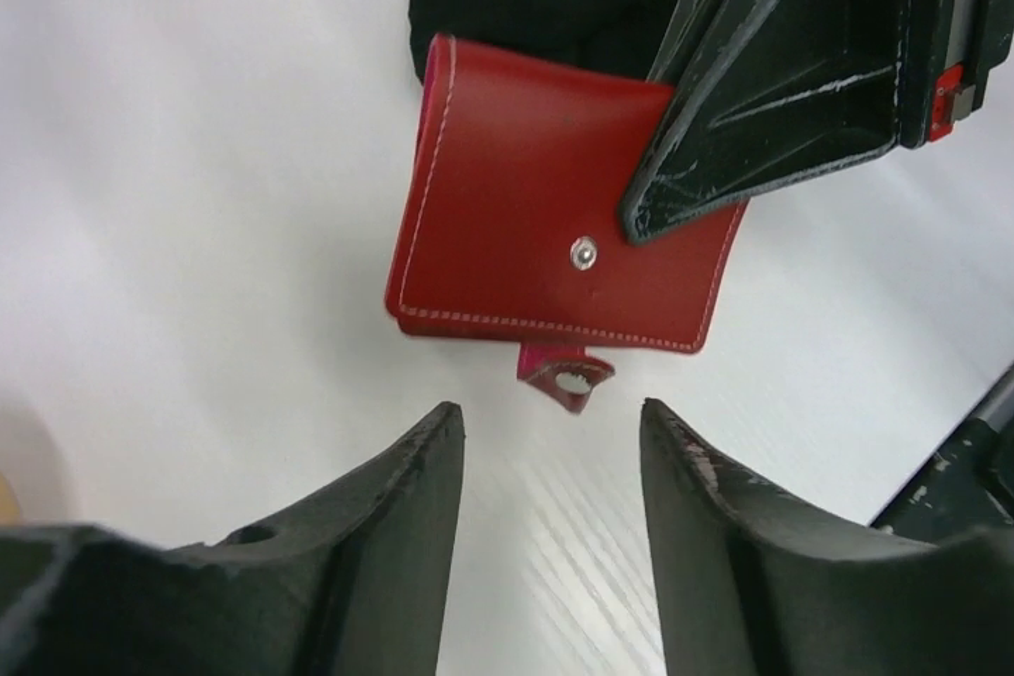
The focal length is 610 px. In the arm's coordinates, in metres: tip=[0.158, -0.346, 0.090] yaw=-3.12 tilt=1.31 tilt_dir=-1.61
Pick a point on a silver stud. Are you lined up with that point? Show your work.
Silver stud: pixel (583, 252)
Where the gripper would land if it went straight down: (503, 480)
Gap right in the picture ≈ 0.010 m
Gap up in the picture ≈ 0.049 m
Picture right, in the arm's axes = (cos(yaw), sin(yaw)) = (cos(-3.12), sin(-3.12)) = (-1.000, -0.022)
Picture up, in the arm's axes = (-sin(yaw), cos(yaw)) = (0.022, -1.000)
Move = gap right × picture right + gap up × picture up = 0.010 × (-1.000, -0.022) + 0.049 × (0.022, -1.000) = (-0.009, -0.049) m
New position = tip + move = (0.158, -0.346) + (-0.009, -0.049) = (0.149, -0.395) m
Distance to move = √((-0.009)² + (-0.049)²) = 0.050 m
Lined up (within 0.02 m)? 0.050 ≥ 0.02, so no
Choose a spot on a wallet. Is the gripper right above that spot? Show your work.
Wallet: pixel (516, 211)
Where the gripper would land if it went straight down: (503, 480)
Gap right in the picture ≈ -0.011 m (measured parallel to the ground, though from here the point appears right of the landing spot)
Gap up in the picture ≈ 0.051 m
Picture right, in the arm's axes = (cos(yaw), sin(yaw)) = (cos(-3.12), sin(-3.12)) = (-1.000, -0.022)
Picture up, in the arm's axes = (-sin(yaw), cos(yaw)) = (0.022, -1.000)
Move = gap right × picture right + gap up × picture up = -0.011 × (-1.000, -0.022) + 0.051 × (0.022, -1.000) = (0.012, -0.051) m
New position = tip + move = (0.158, -0.346) + (0.012, -0.051) = (0.170, -0.397) m
Distance to move = √(0.012² + (-0.051)²) = 0.052 m
Lined up (within 0.02 m)? 0.052 ≥ 0.02, so no
